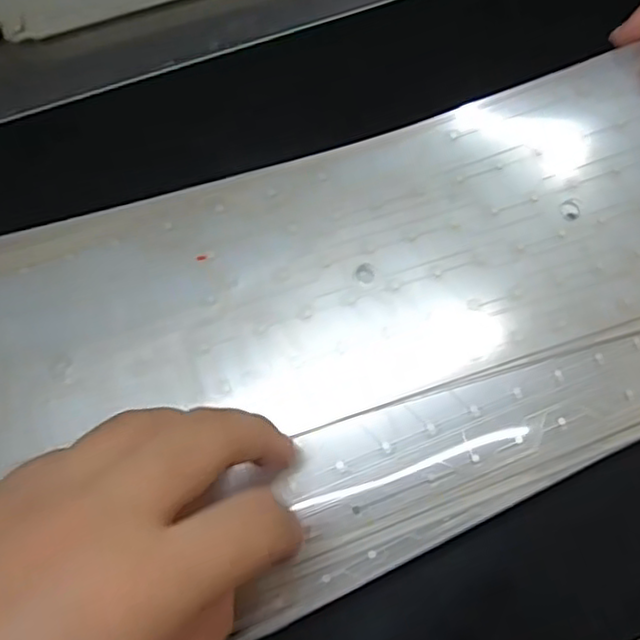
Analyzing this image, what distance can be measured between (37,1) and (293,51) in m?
0.198

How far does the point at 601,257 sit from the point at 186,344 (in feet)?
0.574

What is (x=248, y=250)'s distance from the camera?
28.1cm

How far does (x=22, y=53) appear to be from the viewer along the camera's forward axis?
34.5 centimetres

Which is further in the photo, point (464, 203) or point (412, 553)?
point (464, 203)

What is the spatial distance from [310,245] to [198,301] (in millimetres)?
51

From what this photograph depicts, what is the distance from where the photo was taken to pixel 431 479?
0.817 feet

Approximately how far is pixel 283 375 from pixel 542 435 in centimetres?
10.4

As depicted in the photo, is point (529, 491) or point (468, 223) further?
point (468, 223)

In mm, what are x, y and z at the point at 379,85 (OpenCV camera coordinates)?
(47, -180, 494)

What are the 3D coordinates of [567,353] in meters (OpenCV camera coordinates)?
(0.101, 0.014, 0.257)

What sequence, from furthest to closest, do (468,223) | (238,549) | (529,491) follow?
(468,223) → (529,491) → (238,549)

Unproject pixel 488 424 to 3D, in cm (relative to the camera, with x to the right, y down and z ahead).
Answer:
(6.7, 4.1, 25.3)

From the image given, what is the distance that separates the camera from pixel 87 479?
19.0 centimetres

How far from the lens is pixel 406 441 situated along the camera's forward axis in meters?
0.254

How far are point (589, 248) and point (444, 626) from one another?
16.5 centimetres

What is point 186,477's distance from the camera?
19.2 cm

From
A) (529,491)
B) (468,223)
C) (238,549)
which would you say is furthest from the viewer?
(468,223)

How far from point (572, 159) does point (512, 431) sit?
12.0 centimetres

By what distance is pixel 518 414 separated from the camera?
0.252 m

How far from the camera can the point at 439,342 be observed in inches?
10.34

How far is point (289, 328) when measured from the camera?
0.883 ft

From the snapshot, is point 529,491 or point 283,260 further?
point 283,260
